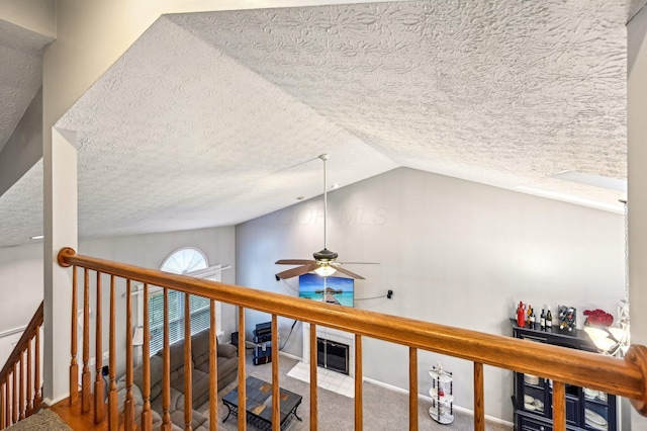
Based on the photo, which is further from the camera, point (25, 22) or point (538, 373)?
point (25, 22)

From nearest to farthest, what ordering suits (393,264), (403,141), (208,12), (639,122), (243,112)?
(639,122)
(208,12)
(243,112)
(403,141)
(393,264)

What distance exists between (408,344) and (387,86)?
1.15 m

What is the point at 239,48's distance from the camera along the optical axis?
4.58ft

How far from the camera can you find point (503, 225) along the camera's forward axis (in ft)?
15.5

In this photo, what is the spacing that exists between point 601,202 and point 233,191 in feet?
15.1

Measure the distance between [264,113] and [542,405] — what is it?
5238 mm

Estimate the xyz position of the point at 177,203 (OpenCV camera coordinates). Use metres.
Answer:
(-1.87, -0.15, 3.82)

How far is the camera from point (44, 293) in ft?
5.73

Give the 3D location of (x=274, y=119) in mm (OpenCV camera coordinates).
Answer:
(-380, -741, 2318)

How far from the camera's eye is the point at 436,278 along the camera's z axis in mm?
5281

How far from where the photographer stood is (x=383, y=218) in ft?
18.9

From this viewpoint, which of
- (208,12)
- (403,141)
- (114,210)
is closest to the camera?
(208,12)

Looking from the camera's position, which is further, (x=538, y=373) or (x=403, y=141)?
(x=403, y=141)

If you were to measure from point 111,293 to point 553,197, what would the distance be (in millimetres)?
5165

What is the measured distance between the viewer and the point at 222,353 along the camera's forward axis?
5.78 metres

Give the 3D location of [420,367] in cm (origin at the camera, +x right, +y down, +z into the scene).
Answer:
(170, 269, 528)

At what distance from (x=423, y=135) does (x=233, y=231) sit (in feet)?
19.7

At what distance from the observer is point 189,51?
1399 millimetres

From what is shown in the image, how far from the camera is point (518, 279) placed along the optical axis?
461 centimetres

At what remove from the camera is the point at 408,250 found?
5.52m

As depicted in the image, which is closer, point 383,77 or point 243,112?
point 383,77

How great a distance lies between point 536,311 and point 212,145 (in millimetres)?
4973
